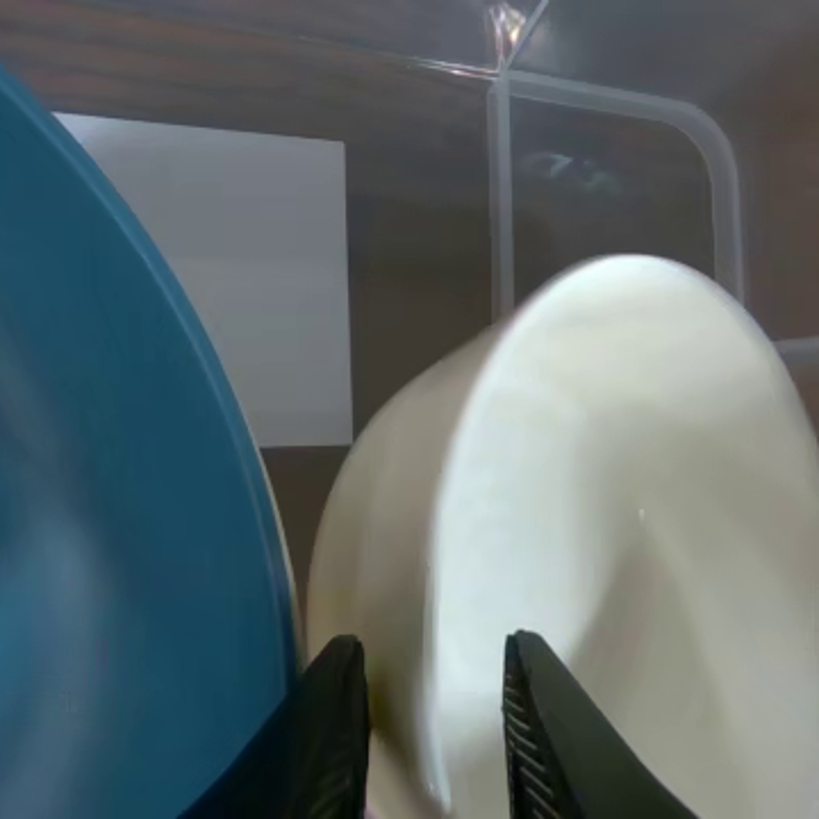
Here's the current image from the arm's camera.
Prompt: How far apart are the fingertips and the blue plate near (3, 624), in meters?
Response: 0.079

